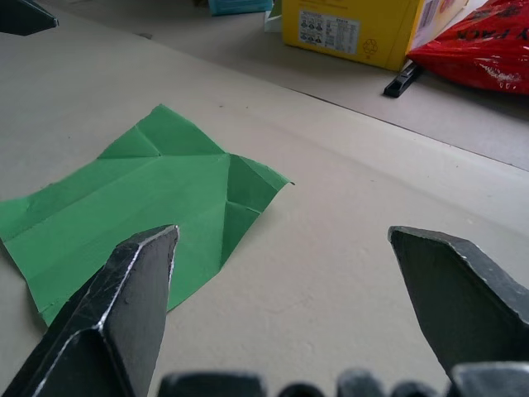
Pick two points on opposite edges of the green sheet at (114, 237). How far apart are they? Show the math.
Actual size ≈ 14.4 cm
Edge pixels: (30, 289), (245, 158)
Apparent size = √((245 - 30)² + (289 - 158)²) = 252 px
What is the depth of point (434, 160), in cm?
21.3
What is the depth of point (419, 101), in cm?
26.4
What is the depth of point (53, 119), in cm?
28.1
